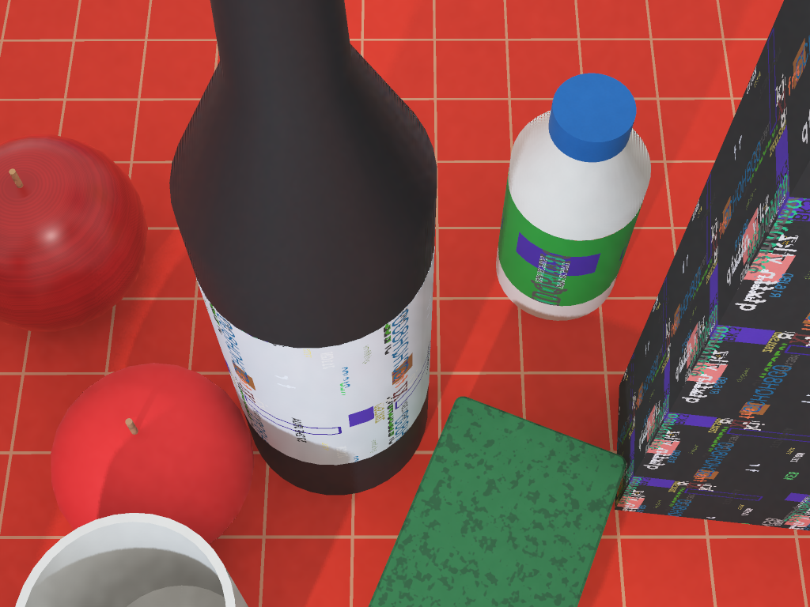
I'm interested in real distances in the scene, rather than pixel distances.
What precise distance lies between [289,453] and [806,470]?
0.19m

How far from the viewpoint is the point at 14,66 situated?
1.911 ft

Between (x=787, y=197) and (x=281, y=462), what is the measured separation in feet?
0.85

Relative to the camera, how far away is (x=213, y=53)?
58.6 cm

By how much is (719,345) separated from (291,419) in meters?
0.15

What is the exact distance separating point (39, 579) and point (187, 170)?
15.0 centimetres

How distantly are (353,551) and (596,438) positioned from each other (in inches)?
4.40

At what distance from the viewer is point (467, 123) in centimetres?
56.7

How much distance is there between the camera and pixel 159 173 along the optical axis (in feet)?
1.82

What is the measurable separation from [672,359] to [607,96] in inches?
4.00

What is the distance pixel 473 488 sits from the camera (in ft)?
1.47

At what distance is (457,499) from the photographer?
446 mm

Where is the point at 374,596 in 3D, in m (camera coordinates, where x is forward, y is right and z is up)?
(0.431, -0.011, -0.107)

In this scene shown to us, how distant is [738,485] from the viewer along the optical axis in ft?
1.44

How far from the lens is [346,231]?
1.014 feet

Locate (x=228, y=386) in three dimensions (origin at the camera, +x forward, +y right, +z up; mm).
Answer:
(508, -76, -35)

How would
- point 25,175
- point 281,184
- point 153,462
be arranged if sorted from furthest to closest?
point 25,175, point 153,462, point 281,184

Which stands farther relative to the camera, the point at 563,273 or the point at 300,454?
the point at 563,273

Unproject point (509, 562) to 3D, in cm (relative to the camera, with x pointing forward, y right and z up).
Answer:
(43.6, 3.9, -9.5)

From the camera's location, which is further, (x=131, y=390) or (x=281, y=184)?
(x=131, y=390)

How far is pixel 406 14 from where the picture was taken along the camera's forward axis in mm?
596

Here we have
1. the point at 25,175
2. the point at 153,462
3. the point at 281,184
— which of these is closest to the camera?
the point at 281,184

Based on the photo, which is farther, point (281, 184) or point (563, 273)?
point (563, 273)
